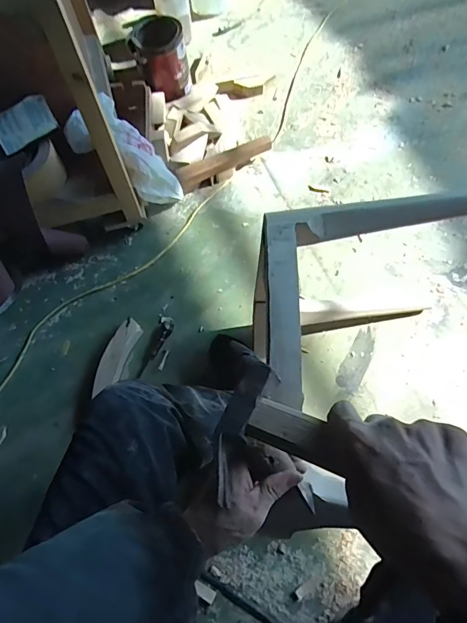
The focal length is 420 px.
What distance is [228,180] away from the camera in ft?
4.33

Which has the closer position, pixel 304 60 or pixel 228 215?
pixel 228 215

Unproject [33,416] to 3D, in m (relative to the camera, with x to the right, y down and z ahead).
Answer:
(-0.501, 0.264, 1.052)

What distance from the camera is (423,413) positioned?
0.97 m

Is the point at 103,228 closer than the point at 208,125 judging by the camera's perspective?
Yes

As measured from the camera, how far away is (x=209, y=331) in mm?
1106

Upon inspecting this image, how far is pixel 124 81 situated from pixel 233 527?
1595 mm

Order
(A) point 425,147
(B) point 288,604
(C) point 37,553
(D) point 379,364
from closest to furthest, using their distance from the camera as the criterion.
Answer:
(C) point 37,553
(B) point 288,604
(D) point 379,364
(A) point 425,147

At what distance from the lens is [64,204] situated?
109.9 cm

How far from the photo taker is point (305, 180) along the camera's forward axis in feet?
4.31

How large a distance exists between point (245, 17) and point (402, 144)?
928 mm

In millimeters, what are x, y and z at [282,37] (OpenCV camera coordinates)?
(196, -1088, 1665)

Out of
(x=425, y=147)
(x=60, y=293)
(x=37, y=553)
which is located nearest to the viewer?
(x=37, y=553)

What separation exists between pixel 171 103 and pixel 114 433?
1.29 m

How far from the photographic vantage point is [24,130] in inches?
40.56

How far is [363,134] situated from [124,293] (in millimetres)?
933

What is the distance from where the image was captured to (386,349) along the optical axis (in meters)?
1.05

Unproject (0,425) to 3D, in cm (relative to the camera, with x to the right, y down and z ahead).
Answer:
(-57.0, 28.0, 102.9)

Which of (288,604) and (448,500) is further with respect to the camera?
(288,604)

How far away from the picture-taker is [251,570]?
867 millimetres

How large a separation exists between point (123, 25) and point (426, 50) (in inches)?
48.46

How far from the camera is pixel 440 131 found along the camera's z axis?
1380 mm

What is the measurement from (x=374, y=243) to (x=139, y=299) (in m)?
0.68
